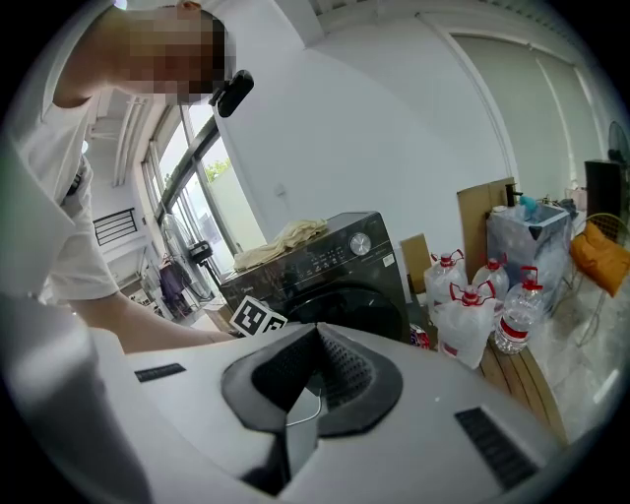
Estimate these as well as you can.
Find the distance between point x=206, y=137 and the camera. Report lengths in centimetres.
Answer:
146.9 centimetres
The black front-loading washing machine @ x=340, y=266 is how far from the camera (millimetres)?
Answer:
448 millimetres
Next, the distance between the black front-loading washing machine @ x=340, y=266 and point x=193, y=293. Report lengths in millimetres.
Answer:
4208 millimetres
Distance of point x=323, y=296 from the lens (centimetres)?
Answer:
45.0 centimetres
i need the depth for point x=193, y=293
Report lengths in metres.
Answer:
3.009 metres
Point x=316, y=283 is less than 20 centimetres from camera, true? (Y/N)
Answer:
N
